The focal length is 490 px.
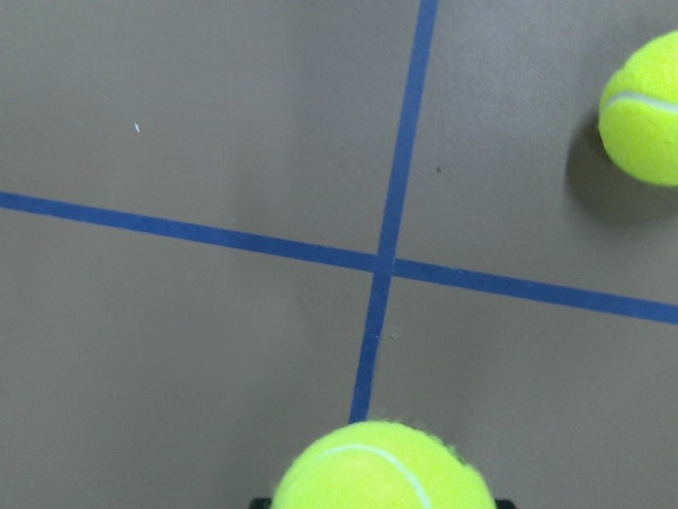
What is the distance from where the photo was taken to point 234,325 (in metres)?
0.286

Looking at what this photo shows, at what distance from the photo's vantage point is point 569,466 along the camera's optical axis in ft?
0.851

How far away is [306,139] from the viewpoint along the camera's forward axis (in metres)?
0.285

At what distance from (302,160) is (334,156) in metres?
0.019

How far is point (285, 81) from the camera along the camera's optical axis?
0.288 m

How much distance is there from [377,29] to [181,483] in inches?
11.33

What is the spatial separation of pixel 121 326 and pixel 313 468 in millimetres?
201

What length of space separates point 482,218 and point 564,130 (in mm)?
65

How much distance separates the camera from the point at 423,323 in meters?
0.272

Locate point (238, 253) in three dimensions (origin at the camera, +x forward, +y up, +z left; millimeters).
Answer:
(288, -1, 59)

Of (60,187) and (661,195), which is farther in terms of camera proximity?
(60,187)

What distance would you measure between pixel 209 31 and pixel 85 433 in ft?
0.834

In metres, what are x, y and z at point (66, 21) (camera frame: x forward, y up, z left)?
(0.307, 0.146, 0.172)

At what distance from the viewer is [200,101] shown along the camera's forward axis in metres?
0.294

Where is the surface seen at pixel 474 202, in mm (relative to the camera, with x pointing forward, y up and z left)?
(271, 28, -75)

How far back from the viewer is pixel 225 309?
28.7 cm

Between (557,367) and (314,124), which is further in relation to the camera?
(314,124)

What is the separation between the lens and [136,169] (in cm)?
29.8

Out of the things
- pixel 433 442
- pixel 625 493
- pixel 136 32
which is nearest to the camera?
pixel 433 442

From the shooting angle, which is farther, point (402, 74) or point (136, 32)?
point (136, 32)

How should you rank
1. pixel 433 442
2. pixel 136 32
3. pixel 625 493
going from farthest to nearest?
pixel 136 32, pixel 625 493, pixel 433 442

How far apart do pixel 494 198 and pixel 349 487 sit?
18.8 centimetres

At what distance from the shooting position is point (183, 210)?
0.960 ft
